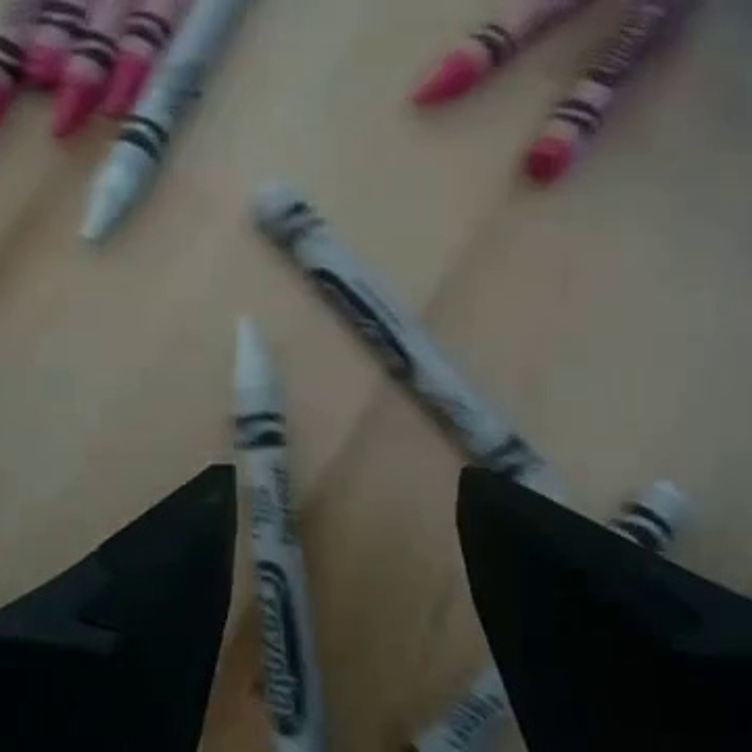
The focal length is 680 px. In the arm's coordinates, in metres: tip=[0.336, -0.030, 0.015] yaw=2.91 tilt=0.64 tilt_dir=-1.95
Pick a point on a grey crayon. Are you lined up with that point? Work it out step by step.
Grey crayon: at (270, 565)
Spot straight below the gripper: (333, 511)
Gap right in the picture: about -0.012 m
Gap up in the picture: about -0.010 m
Picture right, in the arm's axes = (cos(yaw), sin(yaw)) = (cos(2.91), sin(2.91)) = (-0.973, 0.230)
Picture up, in the arm's axes = (-sin(yaw), cos(yaw)) = (-0.230, -0.973)
Move = gap right * picture right + gap up * picture up = -0.012 * (-0.973, 0.230) + (-0.010) * (-0.230, -0.973) = (0.014, 0.007) m
Goal = tip + move = (0.336, -0.030) + (0.014, 0.007) = (0.350, -0.023) m
Length of the move = sqrt(0.014^2 + 0.007^2) = 0.016 m
Lined up (within 0.02 m)? 0.016 < 0.02, so yes
